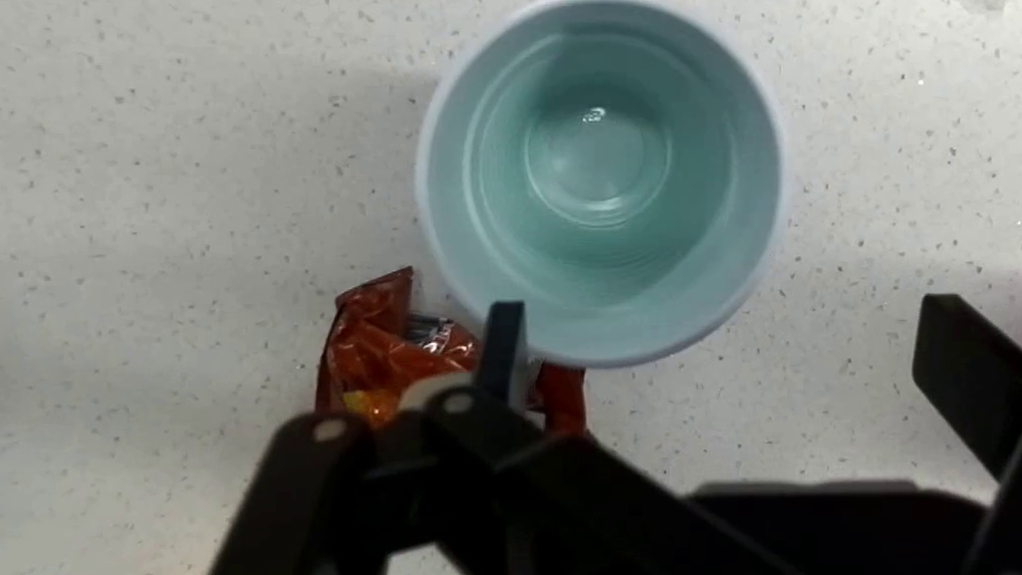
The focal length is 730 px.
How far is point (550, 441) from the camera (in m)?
0.098
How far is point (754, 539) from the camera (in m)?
0.083
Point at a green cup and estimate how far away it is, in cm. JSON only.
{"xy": [599, 169], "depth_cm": 29.9}
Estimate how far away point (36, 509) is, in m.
0.342
